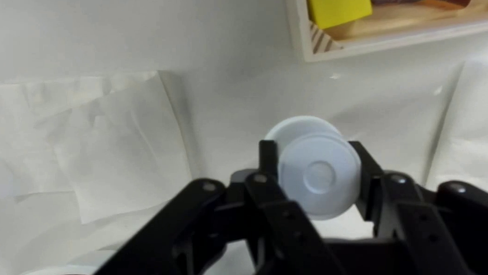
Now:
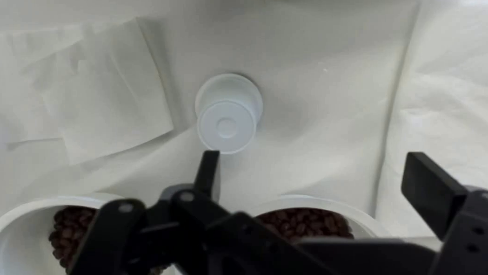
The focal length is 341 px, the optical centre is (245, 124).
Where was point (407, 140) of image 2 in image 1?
hidden
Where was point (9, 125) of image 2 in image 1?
[18, 177]
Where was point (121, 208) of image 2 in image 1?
on the gripper
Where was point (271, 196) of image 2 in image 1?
hidden
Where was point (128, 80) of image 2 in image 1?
[148, 137]
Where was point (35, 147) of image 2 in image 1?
[44, 199]
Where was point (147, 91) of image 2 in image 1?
[167, 148]
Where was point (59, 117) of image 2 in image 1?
[71, 171]
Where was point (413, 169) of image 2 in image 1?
on the gripper
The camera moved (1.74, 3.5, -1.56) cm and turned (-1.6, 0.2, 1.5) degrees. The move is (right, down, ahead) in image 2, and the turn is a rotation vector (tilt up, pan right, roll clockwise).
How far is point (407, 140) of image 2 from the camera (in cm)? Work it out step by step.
In image 1: hidden, so can't triangulate
Depth ≈ 25.4 cm
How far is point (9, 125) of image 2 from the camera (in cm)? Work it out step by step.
In image 1: (18, 177)
Lens distortion: small
With the camera's turn undone = (18, 177) rotated by (1.6, -0.2, -1.5) degrees = (19, 173)
Parallax in y = 173 - 125 = 48 px
Pixels from centre = 173 - 124 = 49 px
Depth = (focal length * move down - pixels from centre * move ahead) / parallax = (341 * 3.5 - 49 * (-1.56)) / 48 = (1193.5 - (-76.44)) / 48 = 1269.94 / 48 = 26.5 cm
